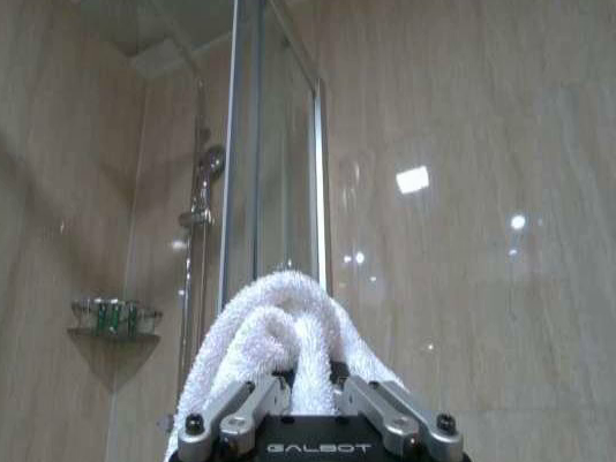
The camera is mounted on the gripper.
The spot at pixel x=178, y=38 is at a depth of 148.7 centimeters.
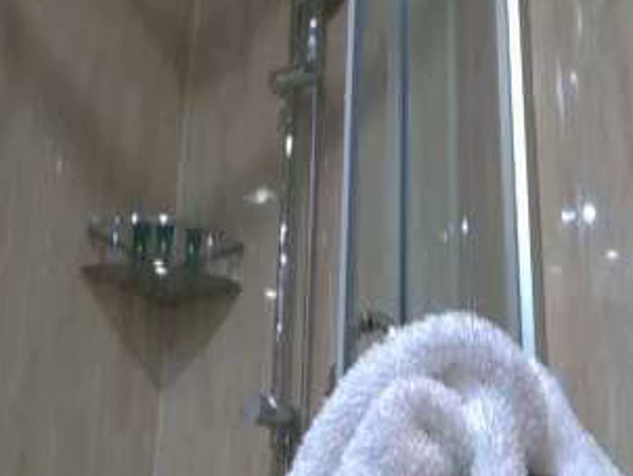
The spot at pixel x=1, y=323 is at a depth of 134.2 centimeters.
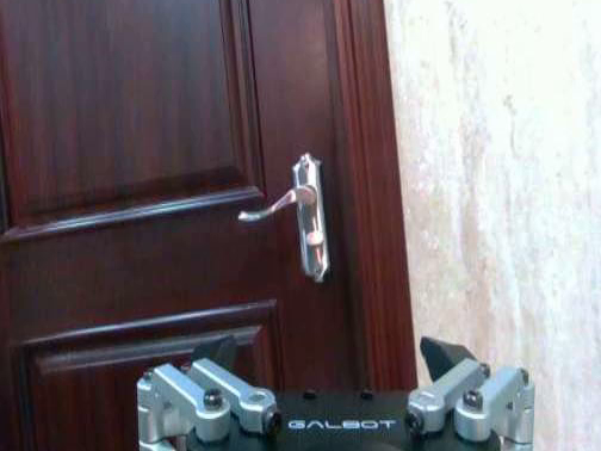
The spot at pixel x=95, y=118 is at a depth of 62.0 centimeters.
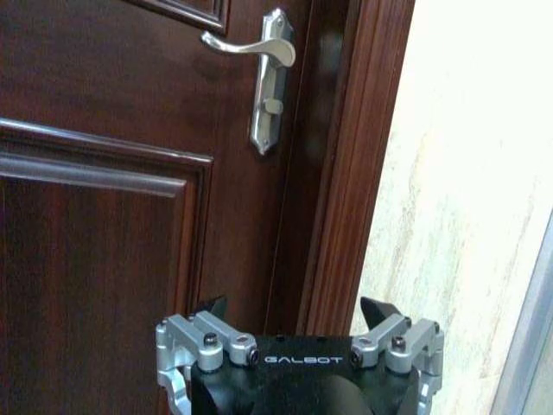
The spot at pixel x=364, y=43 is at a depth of 33.0 centimeters.
